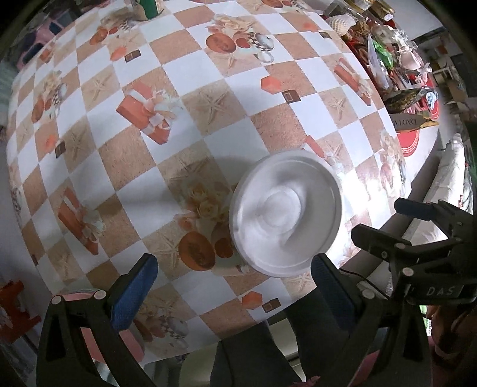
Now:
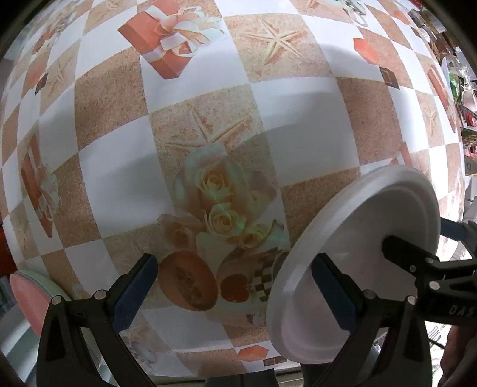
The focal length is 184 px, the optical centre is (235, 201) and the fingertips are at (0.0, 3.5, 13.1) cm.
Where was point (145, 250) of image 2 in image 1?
[169, 238]
